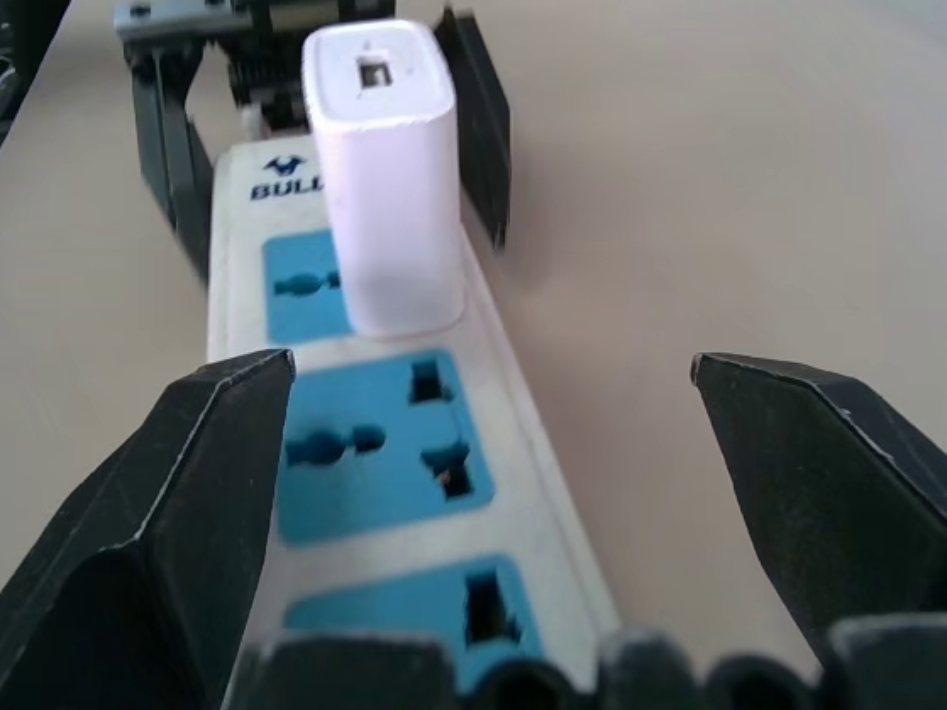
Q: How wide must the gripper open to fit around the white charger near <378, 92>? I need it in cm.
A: 2.5
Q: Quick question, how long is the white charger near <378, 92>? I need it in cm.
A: 6.6
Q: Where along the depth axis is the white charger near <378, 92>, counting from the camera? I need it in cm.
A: 12.5
